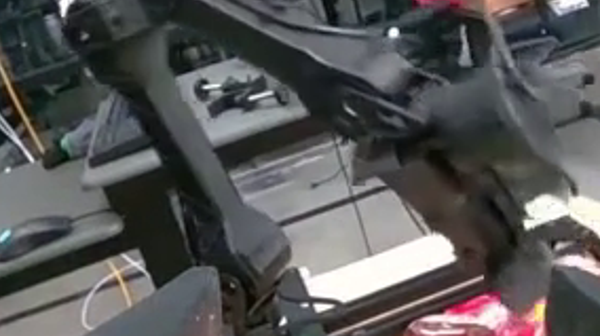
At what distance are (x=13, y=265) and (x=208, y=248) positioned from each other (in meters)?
0.571

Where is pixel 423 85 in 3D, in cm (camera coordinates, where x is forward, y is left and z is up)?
(51.8, -9.4, 6.2)

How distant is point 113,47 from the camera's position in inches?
22.69

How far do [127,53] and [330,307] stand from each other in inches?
14.54

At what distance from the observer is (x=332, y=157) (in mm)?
3656

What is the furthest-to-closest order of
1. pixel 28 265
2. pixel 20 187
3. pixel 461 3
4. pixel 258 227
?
pixel 461 3
pixel 20 187
pixel 28 265
pixel 258 227

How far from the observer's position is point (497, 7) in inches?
92.93

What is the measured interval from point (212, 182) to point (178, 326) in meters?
0.567

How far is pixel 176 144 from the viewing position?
2.059 ft

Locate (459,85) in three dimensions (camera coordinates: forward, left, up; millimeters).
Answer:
(490, -115, 59)

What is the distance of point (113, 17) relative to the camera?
0.571m

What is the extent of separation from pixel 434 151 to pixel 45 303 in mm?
3001

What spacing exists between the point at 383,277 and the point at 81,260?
0.538 metres

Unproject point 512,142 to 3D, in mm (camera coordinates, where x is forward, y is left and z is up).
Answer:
(463, -146, 17)

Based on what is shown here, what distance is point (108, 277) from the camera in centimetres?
315.6

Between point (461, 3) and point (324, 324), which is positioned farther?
point (461, 3)

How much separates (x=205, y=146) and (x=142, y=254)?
540 mm

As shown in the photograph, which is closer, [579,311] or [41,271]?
[579,311]

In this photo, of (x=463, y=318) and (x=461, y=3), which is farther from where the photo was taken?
(x=461, y=3)

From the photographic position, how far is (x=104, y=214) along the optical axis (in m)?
1.150

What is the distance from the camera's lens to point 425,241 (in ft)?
2.892

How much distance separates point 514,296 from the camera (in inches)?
19.92

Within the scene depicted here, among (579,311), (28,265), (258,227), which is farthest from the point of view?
(28,265)
